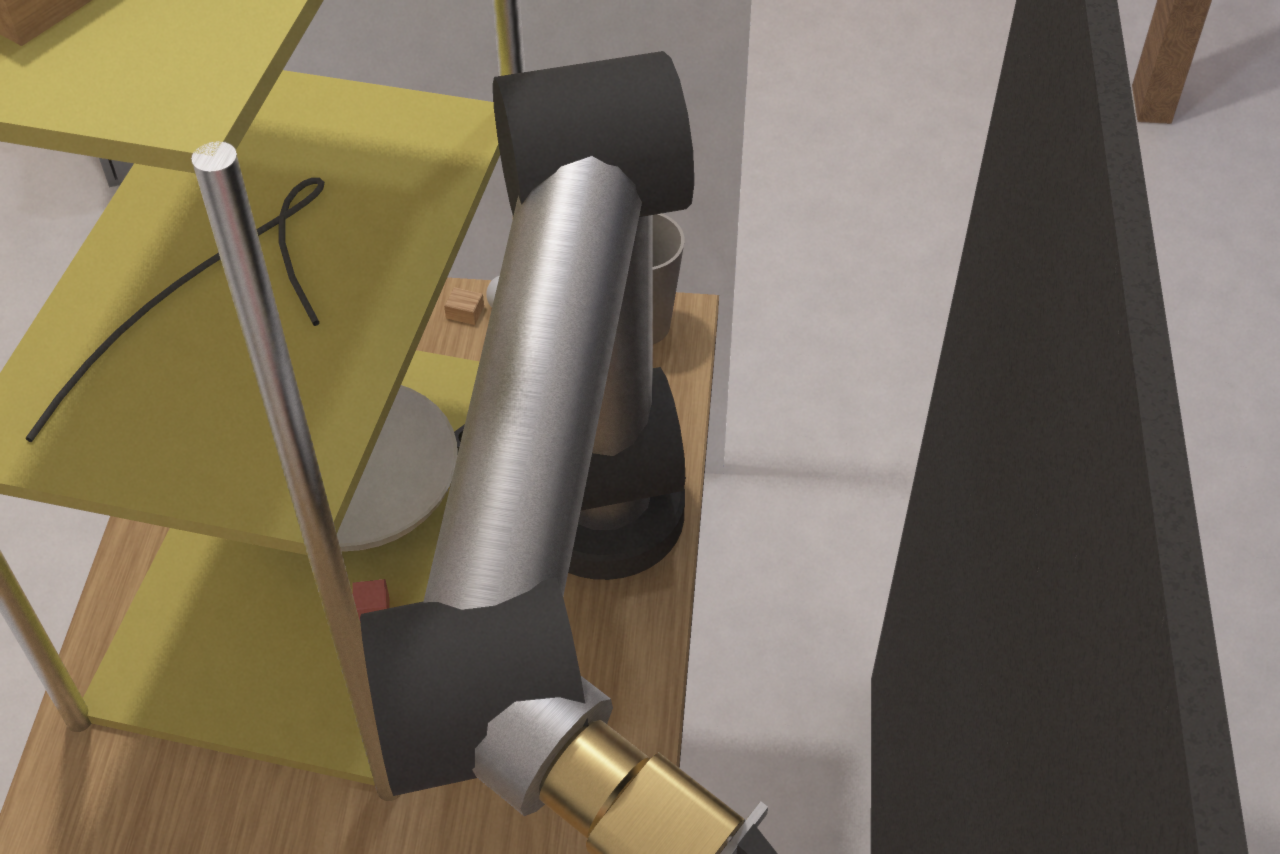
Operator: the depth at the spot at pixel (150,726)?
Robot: 125 cm
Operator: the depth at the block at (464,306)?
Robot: 152 cm
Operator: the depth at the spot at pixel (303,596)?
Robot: 132 cm
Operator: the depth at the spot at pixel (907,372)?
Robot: 244 cm
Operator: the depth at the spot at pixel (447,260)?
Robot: 113 cm
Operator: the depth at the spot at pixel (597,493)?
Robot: 127 cm
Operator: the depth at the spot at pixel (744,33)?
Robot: 172 cm
